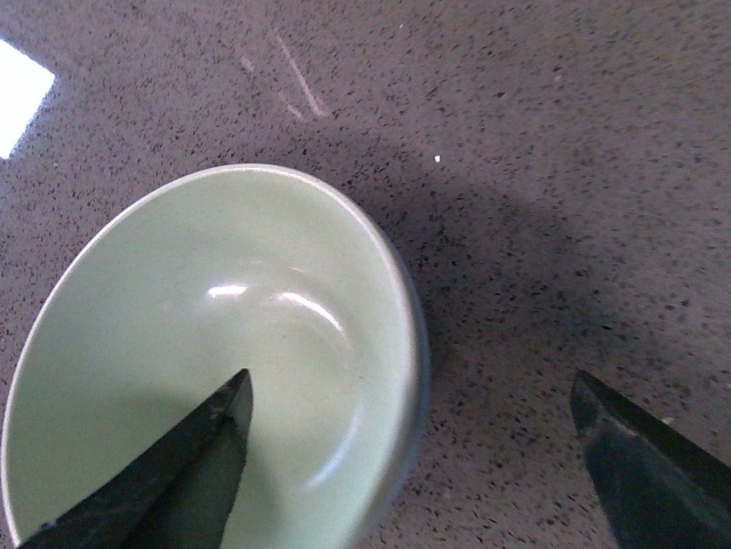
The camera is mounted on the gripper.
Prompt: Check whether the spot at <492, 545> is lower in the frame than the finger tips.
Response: Yes.

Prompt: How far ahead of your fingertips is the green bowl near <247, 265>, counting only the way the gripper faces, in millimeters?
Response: Measured along the approach axis, the fingertips are short of the green bowl near <247, 265> by 91 mm.

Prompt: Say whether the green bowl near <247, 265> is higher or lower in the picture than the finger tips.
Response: In the picture, the green bowl near <247, 265> appears higher than the finger tips.

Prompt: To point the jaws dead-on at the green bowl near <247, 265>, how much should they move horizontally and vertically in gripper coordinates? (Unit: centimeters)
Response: The in-plane displacement from the gripper axis to the green bowl near <247, 265> amounts to 5.8 cm left and 2.0 cm down.

